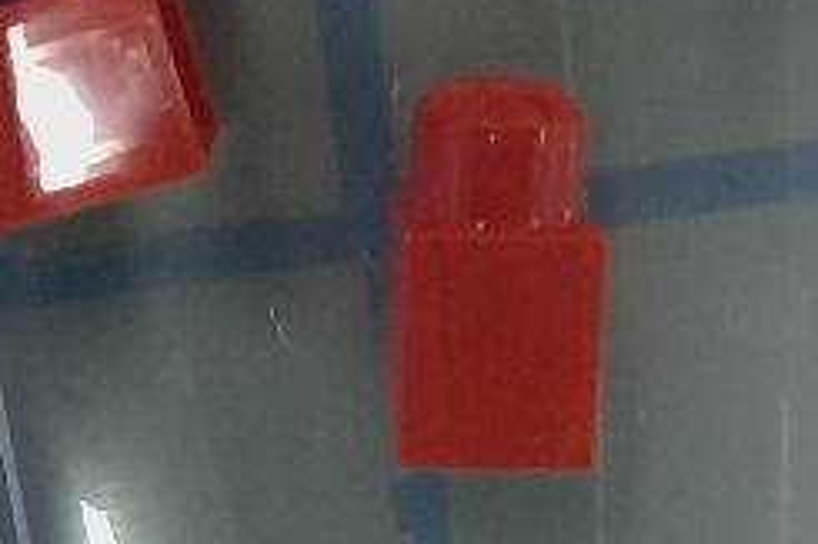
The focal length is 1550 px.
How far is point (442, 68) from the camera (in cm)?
25.8
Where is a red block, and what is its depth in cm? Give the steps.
Position in the image: (499, 308)
Edge pixels: (500, 78), (500, 468)
Apparent span = 468 - 78 = 390 px
True span: about 5.9 cm
Distance from the camera = focal length * true span / apparent span = 1550 * 5.9 / 390 = 23.4 cm
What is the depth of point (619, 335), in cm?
27.2
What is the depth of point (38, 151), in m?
0.220
